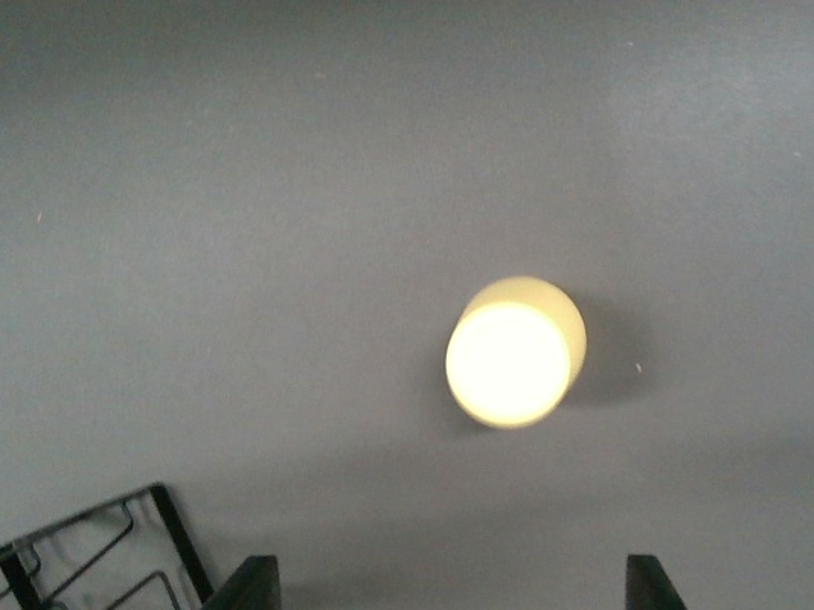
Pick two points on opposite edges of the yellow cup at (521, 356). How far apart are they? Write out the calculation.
True size ≈ 6.2 cm
Opposite edges: (455, 323), (574, 383)
Apparent size = √((574 − 455)² + (383 − 323)²) = 133 px
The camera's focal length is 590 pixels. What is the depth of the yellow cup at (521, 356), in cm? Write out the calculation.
Depth = focal length × true size ÷ apparent size = 590 × 6.2 ÷ 133 = 27.5 cm
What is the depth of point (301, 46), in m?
0.34
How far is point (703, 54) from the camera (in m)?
0.31
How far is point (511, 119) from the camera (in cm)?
33.1
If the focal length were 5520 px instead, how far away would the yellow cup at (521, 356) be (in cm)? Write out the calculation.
Depth = focal length × true size ÷ apparent size = 5520 × 6.2 ÷ 133 = 257.3 cm
